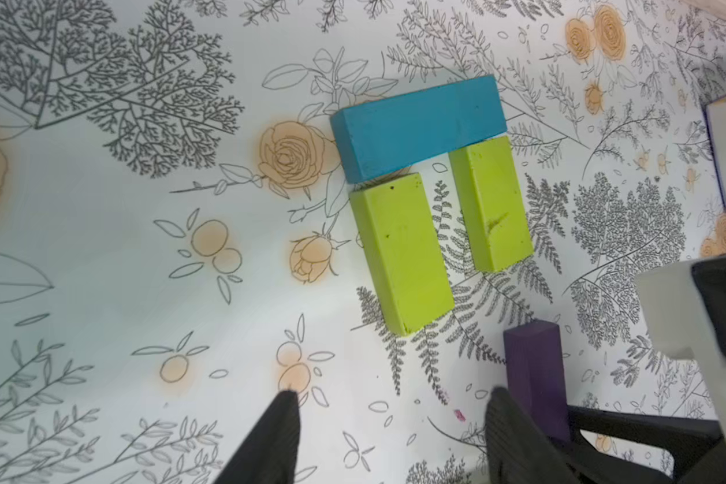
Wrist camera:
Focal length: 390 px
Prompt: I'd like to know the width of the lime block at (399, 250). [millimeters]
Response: Roughly 33 millimeters

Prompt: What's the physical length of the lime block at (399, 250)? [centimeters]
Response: Roughly 6.0 centimeters

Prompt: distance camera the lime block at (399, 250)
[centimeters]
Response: Roughly 16.3 centimeters

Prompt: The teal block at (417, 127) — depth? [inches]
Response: Roughly 6.8 inches

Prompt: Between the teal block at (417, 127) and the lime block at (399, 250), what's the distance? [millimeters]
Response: Roughly 51 millimeters

